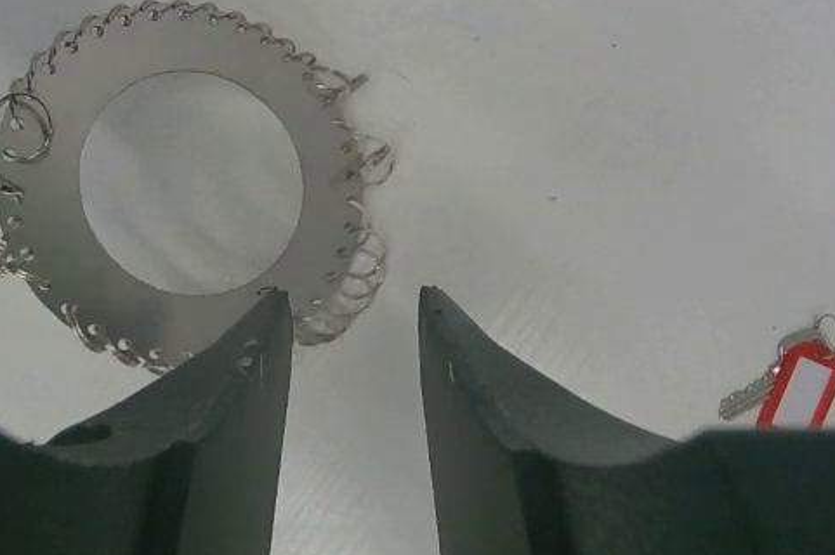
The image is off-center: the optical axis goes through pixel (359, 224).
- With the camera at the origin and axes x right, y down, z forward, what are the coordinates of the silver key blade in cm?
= (15.5, 7.2, 27.2)
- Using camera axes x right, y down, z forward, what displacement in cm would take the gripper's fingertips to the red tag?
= (18.4, 4.3, 12.1)
